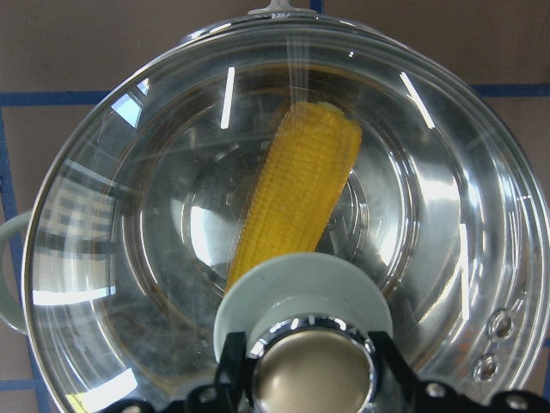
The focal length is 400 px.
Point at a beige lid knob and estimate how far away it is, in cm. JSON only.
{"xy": [314, 372], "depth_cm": 12.6}
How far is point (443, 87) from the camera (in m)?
0.186
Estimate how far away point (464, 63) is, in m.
0.316
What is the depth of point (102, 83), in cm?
29.2
